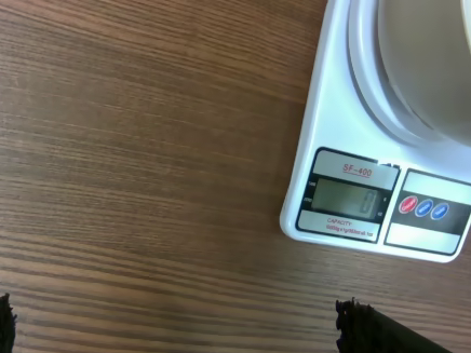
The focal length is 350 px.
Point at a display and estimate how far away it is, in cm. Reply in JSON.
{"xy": [350, 200], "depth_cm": 23.0}
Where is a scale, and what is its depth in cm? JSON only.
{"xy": [389, 181], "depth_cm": 23.5}
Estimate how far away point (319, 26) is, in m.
0.23
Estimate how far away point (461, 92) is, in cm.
15.2
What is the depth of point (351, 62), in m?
0.21
